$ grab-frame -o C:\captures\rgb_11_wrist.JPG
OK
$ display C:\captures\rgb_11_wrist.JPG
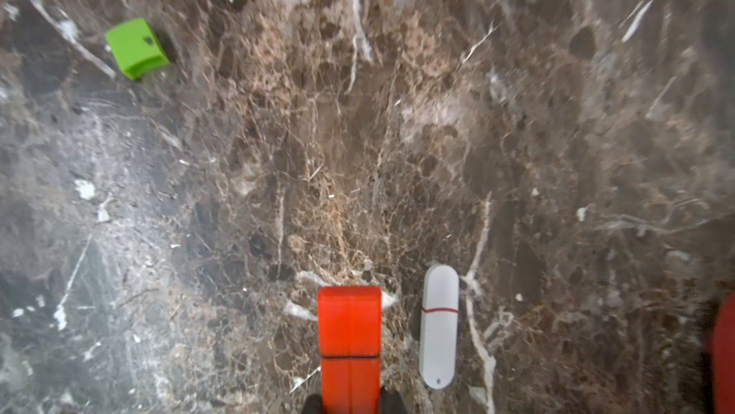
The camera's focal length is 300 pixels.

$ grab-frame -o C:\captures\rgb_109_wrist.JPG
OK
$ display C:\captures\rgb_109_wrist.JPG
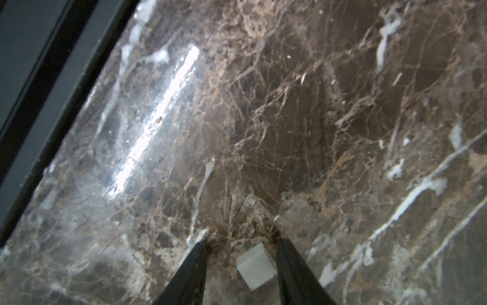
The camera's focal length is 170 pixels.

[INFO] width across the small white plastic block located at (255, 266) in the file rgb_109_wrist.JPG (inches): 0.8
